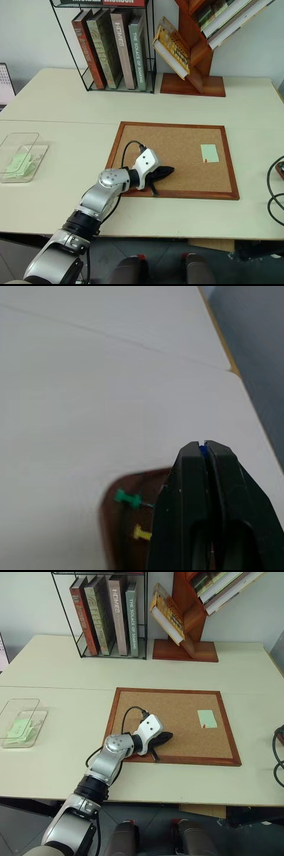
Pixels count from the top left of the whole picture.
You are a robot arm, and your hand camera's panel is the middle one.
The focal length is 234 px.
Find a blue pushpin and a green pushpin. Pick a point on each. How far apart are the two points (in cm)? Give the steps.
Blue pushpin: pixel (202, 447), depth ≈ 8.7 cm
Green pushpin: pixel (127, 498), depth ≈ 14.2 cm
Gap across the image ≈ 5.3 cm
Depth gap = 14.2 - 8.7 = 5.5 cm
Total distance = sqrt(gap across the image^2 + depth gap^2) = sqrt(5.3^2 + 5.5^2) = 7.6 cm
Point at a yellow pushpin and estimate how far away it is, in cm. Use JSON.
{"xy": [141, 533], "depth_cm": 13.7}
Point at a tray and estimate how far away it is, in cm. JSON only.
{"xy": [119, 522], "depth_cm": 13.4}
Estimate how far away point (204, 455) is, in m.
0.082
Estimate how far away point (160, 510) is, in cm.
6.2
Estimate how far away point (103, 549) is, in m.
0.127
